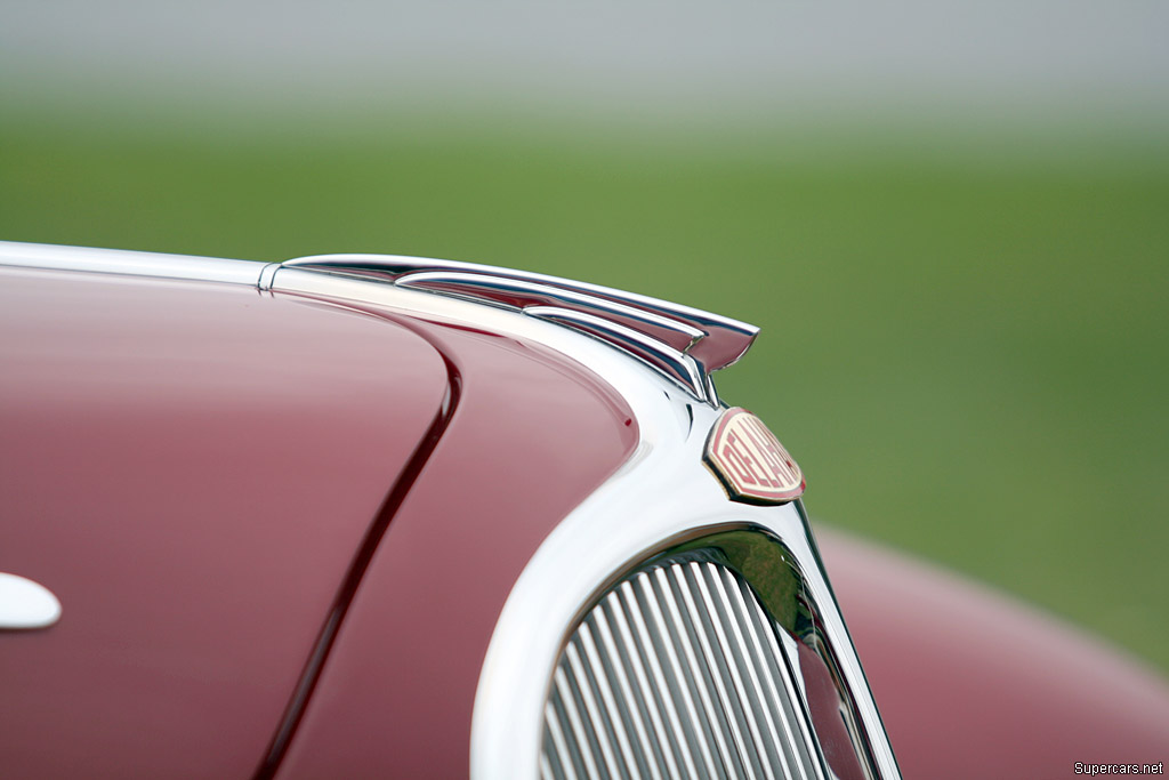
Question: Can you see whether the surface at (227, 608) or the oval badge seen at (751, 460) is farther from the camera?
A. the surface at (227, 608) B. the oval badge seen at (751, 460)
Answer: B. the oval badge seen at (751, 460)

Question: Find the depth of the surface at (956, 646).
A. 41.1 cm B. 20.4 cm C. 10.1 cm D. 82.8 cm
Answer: D. 82.8 cm

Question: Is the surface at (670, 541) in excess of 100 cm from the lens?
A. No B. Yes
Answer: A. No

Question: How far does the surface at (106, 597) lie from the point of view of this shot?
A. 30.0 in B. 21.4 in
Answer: B. 21.4 in

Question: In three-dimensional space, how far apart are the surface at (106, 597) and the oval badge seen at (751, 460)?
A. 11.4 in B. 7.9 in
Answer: A. 11.4 in

